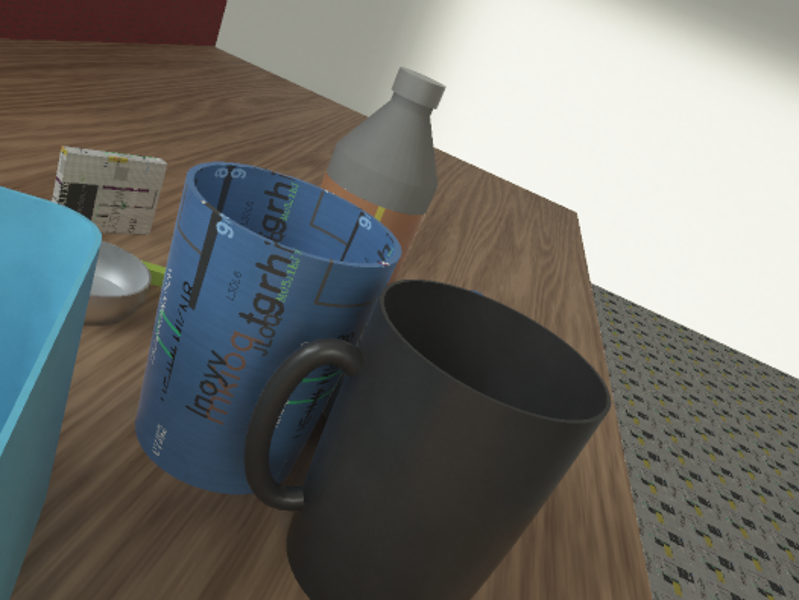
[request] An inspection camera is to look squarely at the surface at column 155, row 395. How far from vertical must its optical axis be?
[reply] Approx. 87°.
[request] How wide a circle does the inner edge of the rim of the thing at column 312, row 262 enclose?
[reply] Approx. 3 inches.
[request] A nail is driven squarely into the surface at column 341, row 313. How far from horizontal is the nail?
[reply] Approx. 3°.
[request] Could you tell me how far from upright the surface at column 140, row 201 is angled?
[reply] Approx. 0°.
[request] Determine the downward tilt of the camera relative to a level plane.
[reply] Approx. 21°.
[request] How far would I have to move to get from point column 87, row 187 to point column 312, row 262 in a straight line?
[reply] Approx. 11 inches.
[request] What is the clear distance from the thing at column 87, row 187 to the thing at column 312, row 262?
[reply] Approx. 6 inches.
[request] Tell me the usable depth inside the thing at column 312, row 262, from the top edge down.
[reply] Approx. 5 inches.
